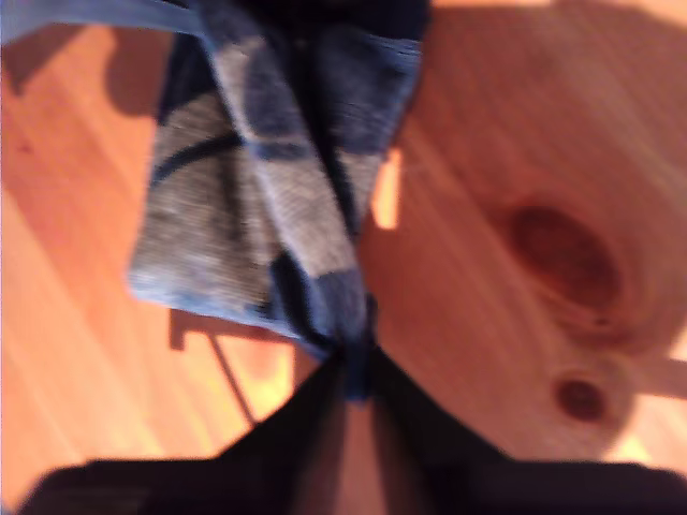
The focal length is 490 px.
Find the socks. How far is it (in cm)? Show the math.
Pixel: (216, 215)
Edges: (154, 152), (373, 189)
Apparent size = sqrt((373 - 154)**2 + (189 - 152)**2) = 222 px
Real size ~ 6.5 cm
Depth = focal length * real size / apparent size = 490 * 6.5 / 222 = 14.3 cm
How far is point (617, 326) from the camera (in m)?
0.13
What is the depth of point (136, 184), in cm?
17.4
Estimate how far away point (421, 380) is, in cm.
15.1
